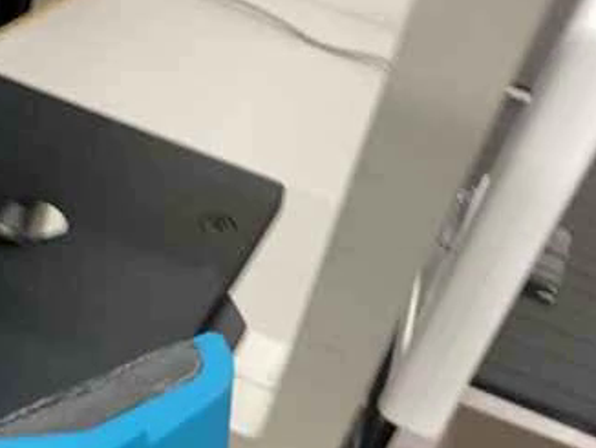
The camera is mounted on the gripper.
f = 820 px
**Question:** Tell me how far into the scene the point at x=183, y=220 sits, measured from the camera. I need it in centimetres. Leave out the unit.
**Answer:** 27.9

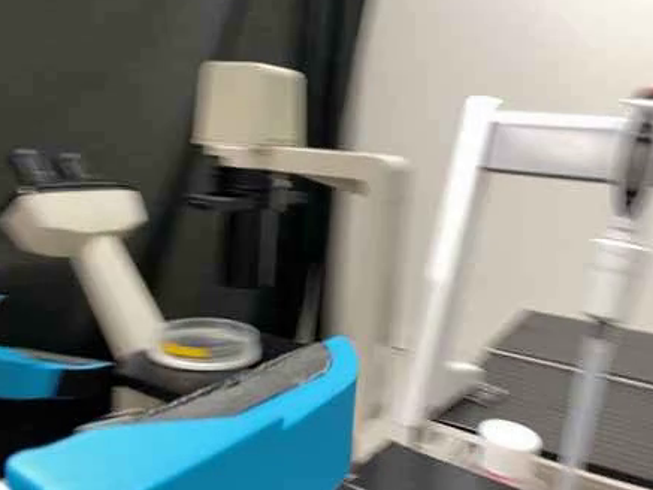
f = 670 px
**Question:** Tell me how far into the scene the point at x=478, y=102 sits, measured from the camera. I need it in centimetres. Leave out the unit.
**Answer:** 57.8

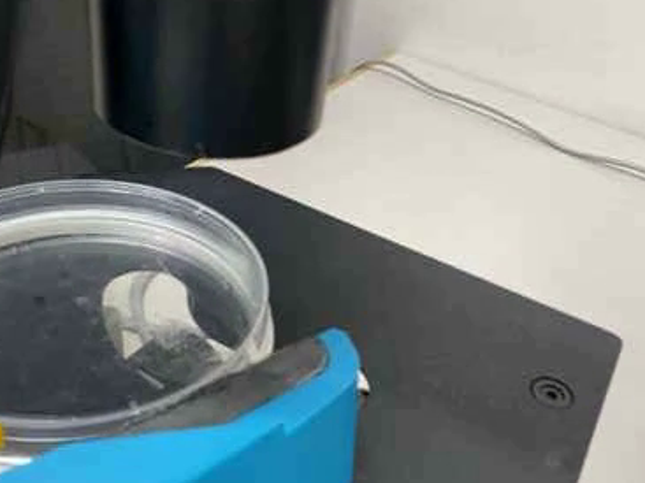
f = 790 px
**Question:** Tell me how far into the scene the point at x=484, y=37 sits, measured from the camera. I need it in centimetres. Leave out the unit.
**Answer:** 82.9

